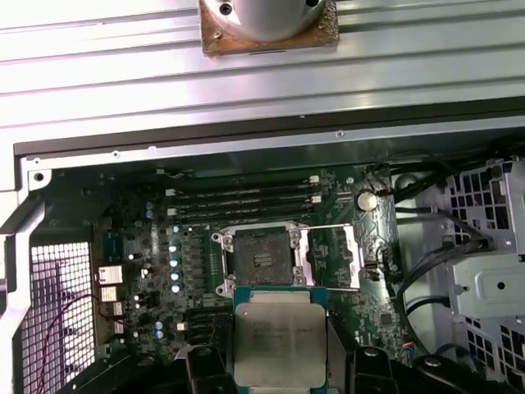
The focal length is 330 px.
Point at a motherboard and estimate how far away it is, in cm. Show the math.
Position in the image: (186, 238)
Edge pixels: (100, 265), (398, 261)
Span in pixels = √((398 − 100)² + (265 − 261)²) = 298 px
Real span ≈ 30.2 cm
Distance from the camera = focal length × real span / span in pixels = 330 × 30.2 / 298 = 33.4 cm
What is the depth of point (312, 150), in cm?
26.4
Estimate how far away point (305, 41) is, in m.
0.37
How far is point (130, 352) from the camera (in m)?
0.33
